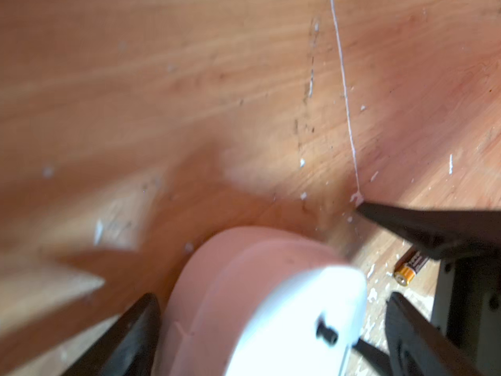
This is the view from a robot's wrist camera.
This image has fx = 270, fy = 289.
1. From the fingertips, how far forward (along the gripper axis) is the battery at column 412, row 266 (inches)?
4.8 inches
2. The battery at column 412, row 266, left of the hand or right of it?
Right
